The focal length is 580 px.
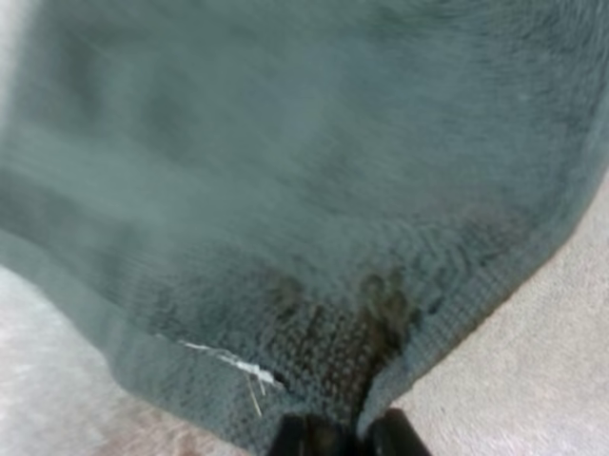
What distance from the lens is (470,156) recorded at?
242 mm

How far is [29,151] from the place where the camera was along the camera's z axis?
0.767 feet

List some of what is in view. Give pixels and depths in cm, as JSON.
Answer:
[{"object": "towel", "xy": [304, 190], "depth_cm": 24.3}]

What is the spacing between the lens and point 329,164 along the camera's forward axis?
9.62 inches

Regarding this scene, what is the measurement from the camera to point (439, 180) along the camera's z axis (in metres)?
0.242

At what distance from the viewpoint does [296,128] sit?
0.797 feet

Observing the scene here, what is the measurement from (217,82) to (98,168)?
0.195ft

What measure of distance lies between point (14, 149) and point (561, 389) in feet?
0.863

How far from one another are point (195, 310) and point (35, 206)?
0.252 ft

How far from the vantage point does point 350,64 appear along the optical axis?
0.244 meters

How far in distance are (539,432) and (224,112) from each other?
206 mm

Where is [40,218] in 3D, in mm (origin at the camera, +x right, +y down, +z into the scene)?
(-111, -8, 233)

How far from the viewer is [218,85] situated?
0.787 ft

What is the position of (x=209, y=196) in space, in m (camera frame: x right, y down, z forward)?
(-0.044, -0.017, 0.236)

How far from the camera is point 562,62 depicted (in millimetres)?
236
